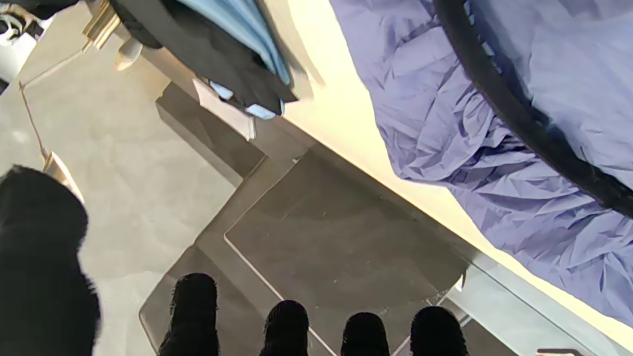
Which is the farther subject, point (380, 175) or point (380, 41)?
point (380, 175)

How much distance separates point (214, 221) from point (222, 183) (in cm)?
8.6

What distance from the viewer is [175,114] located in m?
0.791

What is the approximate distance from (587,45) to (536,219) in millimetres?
154

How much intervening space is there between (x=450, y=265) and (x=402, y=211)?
95 millimetres

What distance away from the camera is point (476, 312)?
0.449 metres

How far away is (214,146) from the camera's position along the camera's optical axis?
2.382 feet

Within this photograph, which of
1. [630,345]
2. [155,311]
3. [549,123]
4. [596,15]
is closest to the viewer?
[596,15]

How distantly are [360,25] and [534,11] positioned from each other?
0.364 feet

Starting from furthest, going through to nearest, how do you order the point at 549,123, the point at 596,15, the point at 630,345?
1. the point at 630,345
2. the point at 549,123
3. the point at 596,15

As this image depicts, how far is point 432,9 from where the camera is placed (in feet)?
0.644

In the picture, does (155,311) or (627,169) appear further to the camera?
(155,311)

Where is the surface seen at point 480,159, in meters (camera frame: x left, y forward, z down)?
(-0.107, 0.249, -0.012)

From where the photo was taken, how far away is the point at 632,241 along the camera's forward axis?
0.742 ft

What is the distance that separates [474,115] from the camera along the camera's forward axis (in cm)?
22.0

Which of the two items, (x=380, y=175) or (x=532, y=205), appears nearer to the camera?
(x=532, y=205)

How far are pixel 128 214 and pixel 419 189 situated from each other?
585 millimetres

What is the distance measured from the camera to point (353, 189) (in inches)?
22.31

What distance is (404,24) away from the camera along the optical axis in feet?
0.720

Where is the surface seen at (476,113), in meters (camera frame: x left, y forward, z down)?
(-0.090, 0.217, -0.036)

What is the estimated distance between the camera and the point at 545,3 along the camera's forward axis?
151 mm

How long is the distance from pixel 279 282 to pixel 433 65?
40.5cm

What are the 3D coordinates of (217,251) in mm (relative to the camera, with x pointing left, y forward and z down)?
(170, 604, 125)
